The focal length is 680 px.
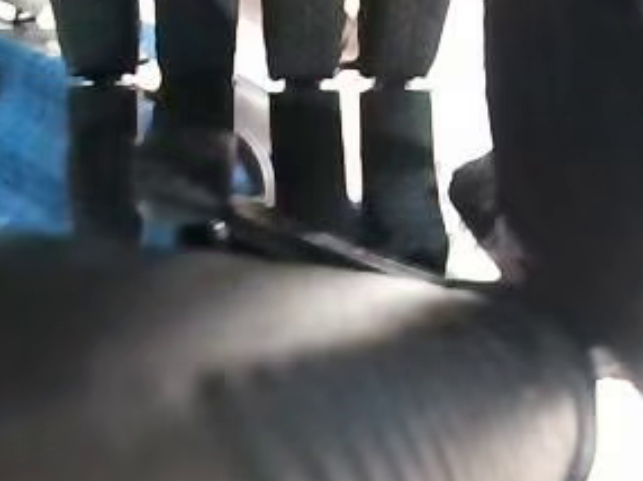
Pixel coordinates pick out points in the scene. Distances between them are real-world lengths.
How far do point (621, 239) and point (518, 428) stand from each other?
0.024 metres

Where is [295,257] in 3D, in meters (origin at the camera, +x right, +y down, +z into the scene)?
(-0.005, 0.003, 0.120)

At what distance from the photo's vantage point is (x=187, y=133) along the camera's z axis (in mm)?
120

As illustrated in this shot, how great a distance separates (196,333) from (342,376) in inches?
0.56

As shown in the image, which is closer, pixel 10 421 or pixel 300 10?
pixel 10 421

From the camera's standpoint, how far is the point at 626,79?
0.065 m

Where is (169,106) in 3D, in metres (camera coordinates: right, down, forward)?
(-0.028, -0.025, 0.120)

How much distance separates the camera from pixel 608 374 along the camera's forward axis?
9.5 cm

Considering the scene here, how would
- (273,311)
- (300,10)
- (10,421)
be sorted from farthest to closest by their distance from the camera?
(300,10), (273,311), (10,421)

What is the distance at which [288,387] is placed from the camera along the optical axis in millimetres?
62

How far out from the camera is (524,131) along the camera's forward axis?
8.3 centimetres

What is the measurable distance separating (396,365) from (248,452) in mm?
19

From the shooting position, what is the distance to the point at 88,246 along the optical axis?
6.5 cm

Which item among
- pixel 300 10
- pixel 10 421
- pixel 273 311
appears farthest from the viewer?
pixel 300 10

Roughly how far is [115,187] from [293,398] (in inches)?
2.81

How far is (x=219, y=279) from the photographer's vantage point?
70 millimetres

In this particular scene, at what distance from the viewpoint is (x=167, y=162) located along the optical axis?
4.70 inches

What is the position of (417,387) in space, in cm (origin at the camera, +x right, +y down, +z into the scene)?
(0.9, 1.4, 6.8)

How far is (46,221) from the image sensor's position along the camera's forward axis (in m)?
0.192

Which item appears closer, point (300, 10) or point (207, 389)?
point (207, 389)

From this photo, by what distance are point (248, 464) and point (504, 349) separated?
40 mm

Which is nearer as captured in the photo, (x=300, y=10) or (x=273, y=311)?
(x=273, y=311)

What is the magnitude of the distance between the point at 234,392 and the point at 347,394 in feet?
0.035
